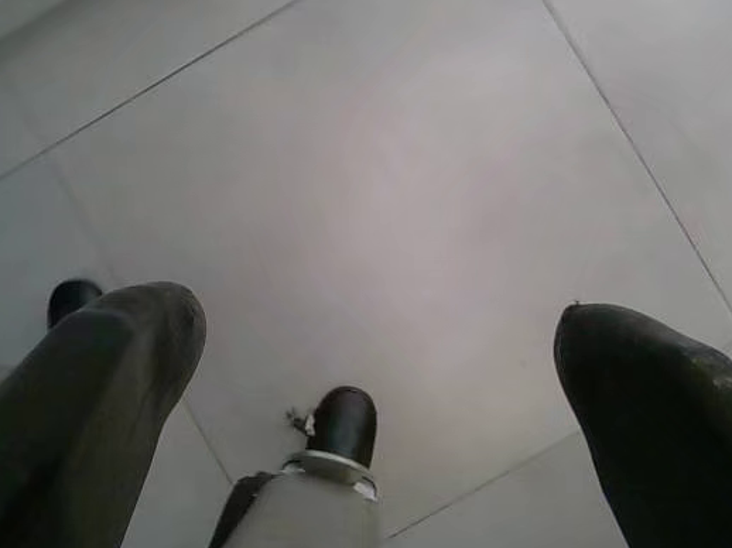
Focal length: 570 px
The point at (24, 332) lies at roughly 64.2 cm from the camera.
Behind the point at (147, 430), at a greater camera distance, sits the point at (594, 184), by 54.3 cm.
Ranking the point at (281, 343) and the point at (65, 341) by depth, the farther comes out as the point at (281, 343).
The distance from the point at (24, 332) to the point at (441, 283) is 47.9 cm.
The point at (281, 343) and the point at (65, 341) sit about 57.1 cm from each other.
